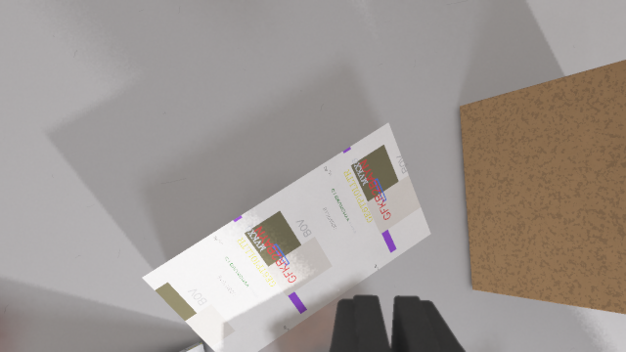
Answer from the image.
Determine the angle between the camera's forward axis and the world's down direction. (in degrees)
7°
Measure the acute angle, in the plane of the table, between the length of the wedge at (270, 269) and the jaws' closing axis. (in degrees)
33°
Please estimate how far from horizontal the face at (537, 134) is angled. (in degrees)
62°
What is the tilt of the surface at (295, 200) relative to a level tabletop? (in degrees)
32°
